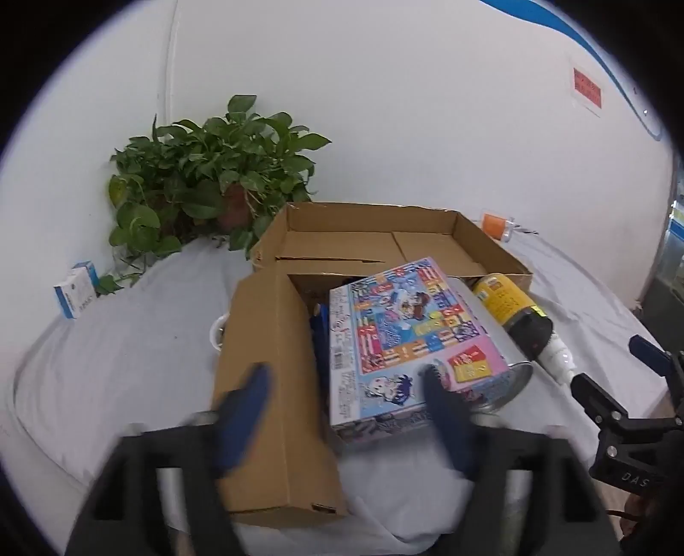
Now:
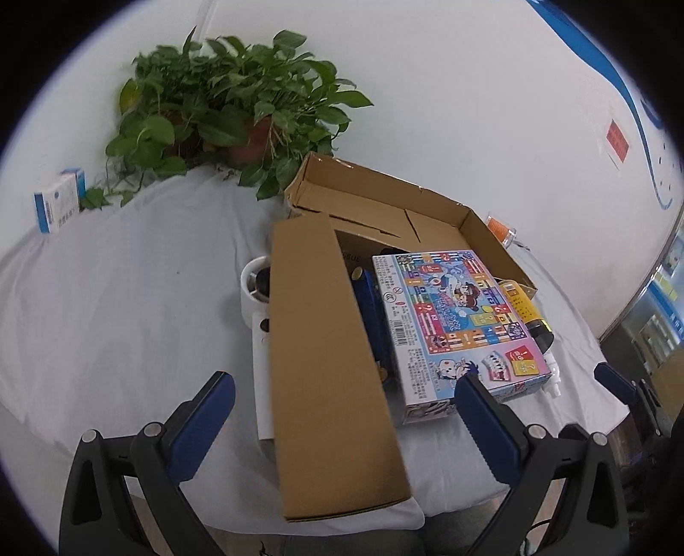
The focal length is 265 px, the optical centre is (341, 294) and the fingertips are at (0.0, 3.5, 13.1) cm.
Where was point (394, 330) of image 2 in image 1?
[334, 357]
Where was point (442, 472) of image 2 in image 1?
[418, 491]
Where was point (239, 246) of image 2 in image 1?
[223, 306]
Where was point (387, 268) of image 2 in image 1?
[341, 298]
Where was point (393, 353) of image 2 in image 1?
[329, 377]
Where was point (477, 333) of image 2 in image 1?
[418, 343]
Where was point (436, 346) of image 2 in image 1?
[371, 365]
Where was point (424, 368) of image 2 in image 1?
[354, 389]
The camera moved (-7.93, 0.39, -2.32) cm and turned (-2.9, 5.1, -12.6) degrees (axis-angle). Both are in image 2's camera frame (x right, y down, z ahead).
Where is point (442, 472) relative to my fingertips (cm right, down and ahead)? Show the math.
Same point in image 1: (418, 491)
Lens distortion: too large to triangulate
Depth by eye ~ 19.0 cm
Right of the camera ~ 9.3 cm
Down from the camera ~ 16.4 cm
Offset = (right, down, depth) - fingertips = (9.3, 16.4, 19.0) - (0.0, 3.5, 13.1) = (9.3, 12.9, 5.9) cm
Would the fingertips close on that exact spot? no
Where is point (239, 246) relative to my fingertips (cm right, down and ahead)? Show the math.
Same point in image 1: (223, 306)
Lens distortion: too large to triangulate
Depth by eye ~ 33.9 cm
Right of the camera ~ -14.0 cm
Down from the camera ~ -6.5 cm
Offset = (right, down, depth) - fingertips = (-14.0, -6.5, 33.9) - (0.0, 3.5, 13.1) = (-14.0, -10.0, 20.8) cm
Would the fingertips close on that exact spot? no
